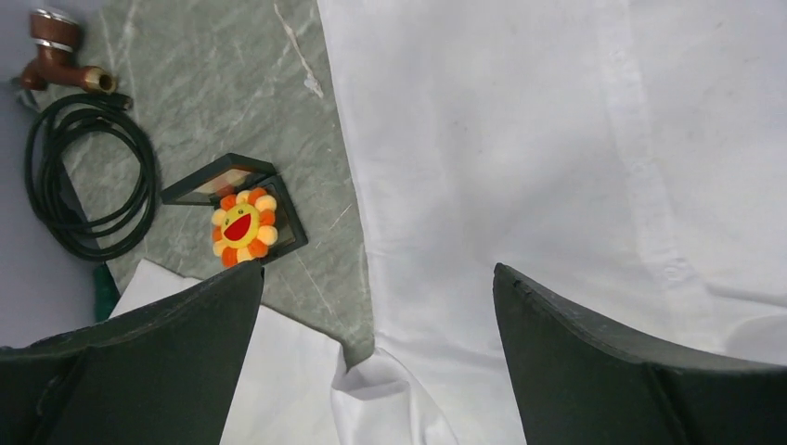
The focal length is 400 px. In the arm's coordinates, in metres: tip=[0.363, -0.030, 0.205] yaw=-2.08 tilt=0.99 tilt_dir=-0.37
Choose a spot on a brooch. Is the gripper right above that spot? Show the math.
Brooch: pixel (243, 227)
Going straight down, the gripper lands at: (433, 265)
Error right in the picture ≈ -0.156 m
Error up in the picture ≈ 0.030 m
Picture right, in the arm's axes = (cos(yaw), sin(yaw)) = (cos(-2.08), sin(-2.08)) = (-0.487, -0.873)
Picture up, in the arm's axes = (-sin(yaw), cos(yaw)) = (0.873, -0.487)
Move = error right × picture right + error up × picture up = -0.156 × (-0.487, -0.873) + 0.030 × (0.873, -0.487) = (0.102, 0.122) m
New position = tip + move = (0.363, -0.030) + (0.102, 0.122) = (0.465, 0.092) m
Distance to move = √(0.102² + 0.122²) = 0.159 m
Lined up (within 0.02 m)? 0.159 ≥ 0.02, so no
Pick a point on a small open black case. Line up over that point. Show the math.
Small open black case: pixel (199, 185)
Going straight down, the gripper lands at: (433, 265)
Error right in the picture ≈ -0.171 m
Error up in the picture ≈ 0.059 m
Picture right, in the arm's axes = (cos(yaw), sin(yaw)) = (cos(-2.08), sin(-2.08)) = (-0.487, -0.873)
Picture up, in the arm's axes = (-sin(yaw), cos(yaw)) = (0.873, -0.487)
Move = error right × picture right + error up × picture up = -0.171 × (-0.487, -0.873) + 0.059 × (0.873, -0.487) = (0.135, 0.121) m
New position = tip + move = (0.363, -0.030) + (0.135, 0.121) = (0.498, 0.091) m
Distance to move = √(0.135² + 0.121²) = 0.181 m
Lined up already (within 0.02 m)? 0.181 ≥ 0.02, so no
